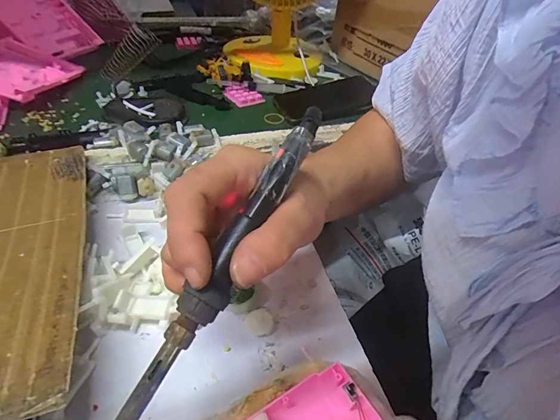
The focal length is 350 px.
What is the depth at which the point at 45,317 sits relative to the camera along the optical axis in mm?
232

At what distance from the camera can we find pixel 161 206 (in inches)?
14.36

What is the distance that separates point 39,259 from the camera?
10.75 inches

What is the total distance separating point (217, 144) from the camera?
0.449 metres

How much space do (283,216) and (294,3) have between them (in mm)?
524

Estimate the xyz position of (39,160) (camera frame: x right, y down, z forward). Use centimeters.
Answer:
(-25.7, -5.3, 37.3)

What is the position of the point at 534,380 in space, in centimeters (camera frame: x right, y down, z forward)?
(14.0, 9.3, 19.1)

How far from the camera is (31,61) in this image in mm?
605

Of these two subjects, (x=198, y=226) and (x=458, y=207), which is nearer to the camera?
(x=198, y=226)

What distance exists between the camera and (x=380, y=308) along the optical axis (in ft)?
1.535

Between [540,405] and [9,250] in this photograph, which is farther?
[9,250]

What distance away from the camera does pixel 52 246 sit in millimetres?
286

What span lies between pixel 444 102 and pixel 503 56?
62 millimetres

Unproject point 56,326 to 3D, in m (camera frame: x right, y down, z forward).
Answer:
(-0.145, 0.076, 0.226)

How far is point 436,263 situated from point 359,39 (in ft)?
1.813

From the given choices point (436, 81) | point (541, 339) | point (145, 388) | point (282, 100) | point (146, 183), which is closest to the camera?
point (145, 388)

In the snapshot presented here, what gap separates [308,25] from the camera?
2.606 feet

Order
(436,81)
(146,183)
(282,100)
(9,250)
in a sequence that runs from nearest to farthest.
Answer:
1. (436,81)
2. (9,250)
3. (146,183)
4. (282,100)

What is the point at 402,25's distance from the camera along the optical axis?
605mm

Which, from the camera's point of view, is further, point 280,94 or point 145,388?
point 280,94

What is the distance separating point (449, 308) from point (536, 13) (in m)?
0.180

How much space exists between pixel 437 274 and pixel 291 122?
13.34 inches

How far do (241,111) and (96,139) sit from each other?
21.8 centimetres
